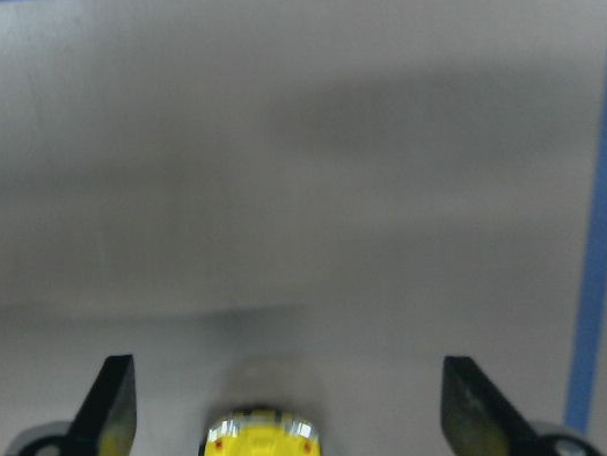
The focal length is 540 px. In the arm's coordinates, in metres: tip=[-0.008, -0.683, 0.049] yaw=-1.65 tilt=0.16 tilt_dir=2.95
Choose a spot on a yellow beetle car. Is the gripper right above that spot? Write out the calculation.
Yellow beetle car: at (251, 432)
Going straight down, the gripper lands at: (276, 291)
Gap right in the image ≈ -0.010 m
Gap up in the image ≈ -0.054 m
Image right, in the arm's axes = (cos(yaw), sin(yaw)) = (cos(-1.65), sin(-1.65)) = (-0.079, -0.997)
Image up, in the arm's axes = (-sin(yaw), cos(yaw)) = (0.997, -0.079)
Move = gap right × image right + gap up × image up = -0.010 × (-0.079, -0.997) + (-0.054) × (0.997, -0.079) = (-0.053, 0.014) m
Target = tip + move = (-0.008, -0.683) + (-0.053, 0.014) = (-0.061, -0.669) m
Distance to move = √((-0.053)² + 0.014²) = 0.055 m
Lined up (within 0.02 m)? 0.055 ≥ 0.02, so no
